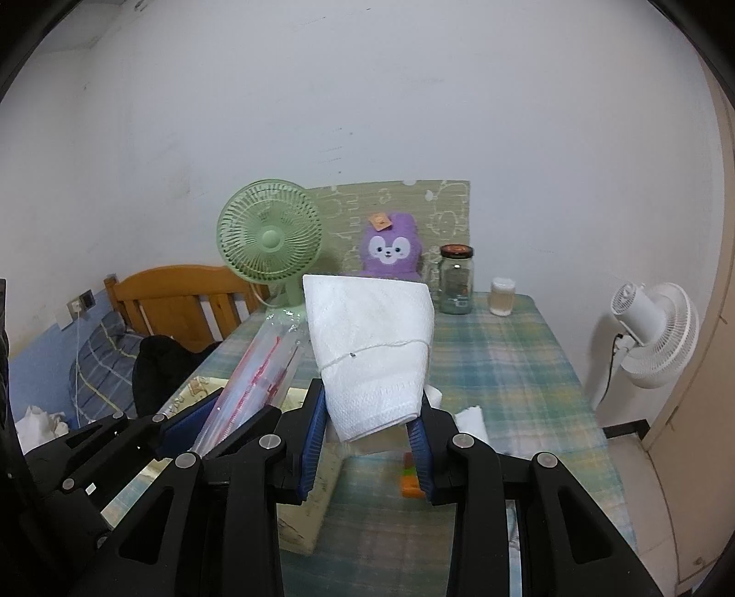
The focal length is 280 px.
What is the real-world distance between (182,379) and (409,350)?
37.22 inches

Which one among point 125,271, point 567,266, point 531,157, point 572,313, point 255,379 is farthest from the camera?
point 125,271

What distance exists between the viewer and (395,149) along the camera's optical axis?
56.5 cm

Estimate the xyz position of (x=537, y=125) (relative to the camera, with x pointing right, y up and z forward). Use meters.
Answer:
(0.401, 0.446, 0.456)

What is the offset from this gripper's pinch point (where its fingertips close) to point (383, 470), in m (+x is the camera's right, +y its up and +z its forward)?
(0.021, -0.145, 0.168)

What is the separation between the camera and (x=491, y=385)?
398 mm

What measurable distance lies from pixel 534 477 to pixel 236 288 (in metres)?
0.863

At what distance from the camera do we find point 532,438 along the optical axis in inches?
11.66

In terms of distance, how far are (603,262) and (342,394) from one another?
2.707 feet

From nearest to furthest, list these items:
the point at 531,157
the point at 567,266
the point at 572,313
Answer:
the point at 531,157, the point at 567,266, the point at 572,313

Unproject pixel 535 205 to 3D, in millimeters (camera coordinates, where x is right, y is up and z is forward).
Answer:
(410, 265, 553)

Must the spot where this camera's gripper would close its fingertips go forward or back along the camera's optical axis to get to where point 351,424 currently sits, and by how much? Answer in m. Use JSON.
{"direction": "back", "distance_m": 0.035}

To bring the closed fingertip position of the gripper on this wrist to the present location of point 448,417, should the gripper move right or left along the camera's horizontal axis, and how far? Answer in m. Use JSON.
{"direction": "right", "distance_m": 0.028}

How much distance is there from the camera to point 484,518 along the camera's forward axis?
0.047 metres

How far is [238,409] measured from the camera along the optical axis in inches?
4.88

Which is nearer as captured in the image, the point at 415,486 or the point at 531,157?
the point at 415,486

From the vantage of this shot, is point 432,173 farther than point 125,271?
No

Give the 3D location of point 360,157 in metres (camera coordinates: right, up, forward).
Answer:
(-0.011, 0.371, 0.588)

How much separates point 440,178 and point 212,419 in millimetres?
638

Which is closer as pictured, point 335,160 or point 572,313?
point 335,160

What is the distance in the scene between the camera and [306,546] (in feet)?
0.616

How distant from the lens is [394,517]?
0.240 meters

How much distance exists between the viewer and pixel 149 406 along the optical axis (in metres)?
0.666

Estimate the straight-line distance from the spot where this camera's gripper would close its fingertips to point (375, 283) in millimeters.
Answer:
53

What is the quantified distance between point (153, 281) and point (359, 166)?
2.865ft

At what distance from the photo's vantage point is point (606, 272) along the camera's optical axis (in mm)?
570

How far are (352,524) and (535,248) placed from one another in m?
0.688
